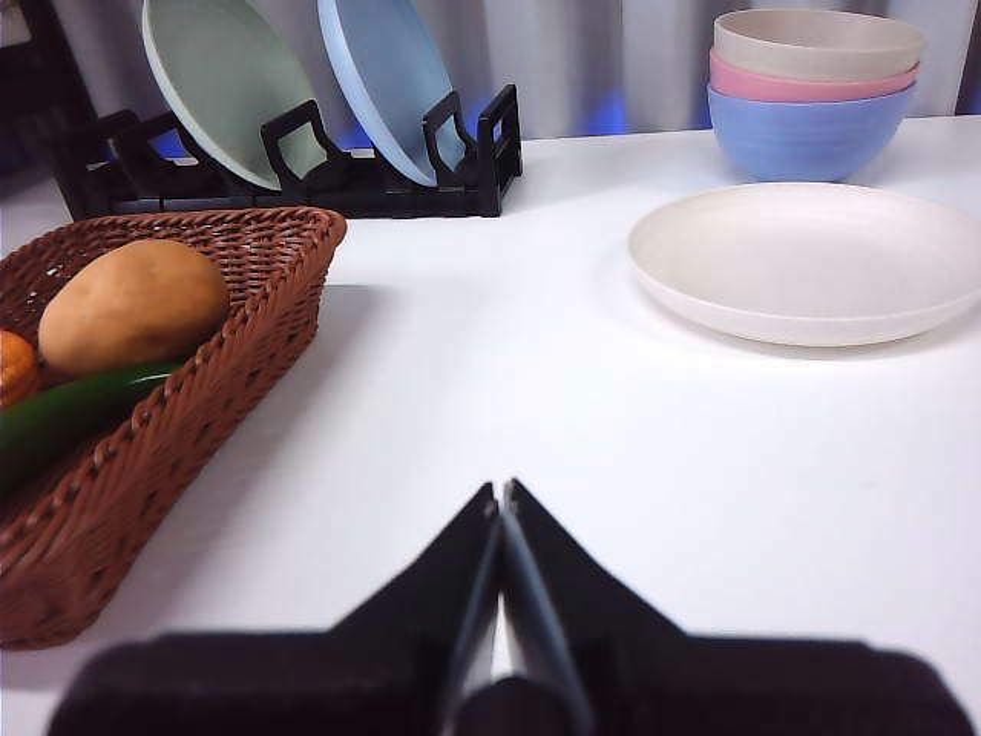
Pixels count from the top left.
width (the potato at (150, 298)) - 5.9 centimeters
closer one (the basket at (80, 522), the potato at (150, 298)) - the basket
